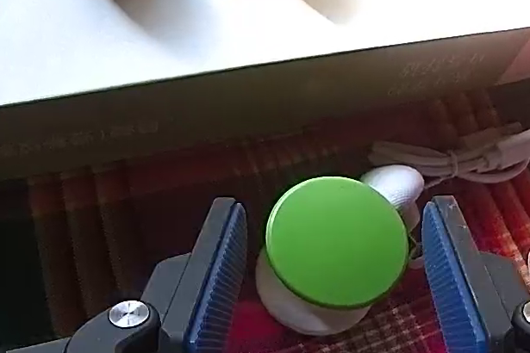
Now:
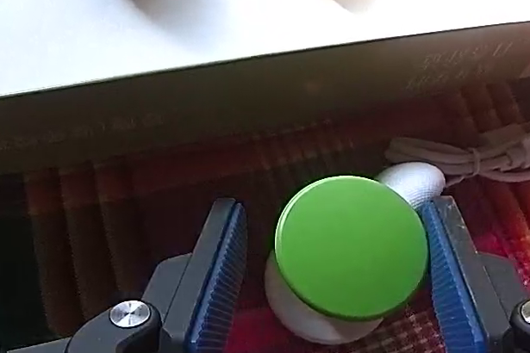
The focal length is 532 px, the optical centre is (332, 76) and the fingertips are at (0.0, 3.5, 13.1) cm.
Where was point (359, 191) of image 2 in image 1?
[343, 191]
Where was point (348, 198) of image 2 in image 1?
[333, 197]
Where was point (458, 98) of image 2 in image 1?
[438, 104]
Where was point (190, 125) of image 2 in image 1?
[185, 131]
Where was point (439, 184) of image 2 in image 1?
[418, 185]
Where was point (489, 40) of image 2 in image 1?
[467, 49]
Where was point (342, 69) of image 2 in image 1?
[328, 77]
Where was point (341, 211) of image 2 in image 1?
[326, 209]
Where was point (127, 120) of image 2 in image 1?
[125, 127]
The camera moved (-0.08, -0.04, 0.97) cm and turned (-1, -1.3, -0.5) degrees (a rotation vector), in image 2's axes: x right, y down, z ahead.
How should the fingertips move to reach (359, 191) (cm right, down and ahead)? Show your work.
Same point in image 1: (343, 191)
Lens distortion: small
Corrected for the turn = (343, 191) rotated by (1, 1.3, 0.5) degrees = (354, 182)
Disparity in y = 182 - 191 = -9 px, too small to triangulate
Estimated depth ≈ 11.5 cm
Right of the camera = (x - centre x) · depth / focal length = (359 - 332) · 11.5 / 532 = 0.6 cm
Down from the camera = (y - centre y) · depth / focal length = (191 - 76) · 11.5 / 532 = 2.5 cm
Offset = (right, down, depth) - fingertips = (0.6, 2.5, 11.5) - (0.0, 3.5, 13.1) = (0.6, -1.0, -1.6) cm
Would closing now pinch that exact spot? maybe
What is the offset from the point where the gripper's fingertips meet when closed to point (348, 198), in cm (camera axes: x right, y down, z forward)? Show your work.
Same point in image 1: (333, 197)
Lens distortion: small
Corrected for the turn = (333, 197) rotated by (1, 1.3, 0.5) degrees = (344, 187)
Disparity in y = 187 - 198 = -11 px
Pixels from centre = 187 - 76 = 111 px
Depth = (focal length · move down - pixels from centre · move ahead) / disparity = (532 · (-0.04) - 111 · 0.97) / (-11) = (-21.28 - 107.67) / (-11) = -128.95 / (-11) = 11.7 cm
Right of the camera = (x - centre x) · depth / focal length = (348 - 332) · 11.7 / 532 = 0.4 cm
Down from the camera = (y - centre y) · depth / focal length = (198 - 76) · 11.7 / 532 = 2.7 cm
Offset = (right, down, depth) - fingertips = (0.4, 2.7, 11.7) - (0.0, 3.5, 13.1) = (0.4, -0.8, -1.4) cm
Would closing now pinch that exact spot? maybe
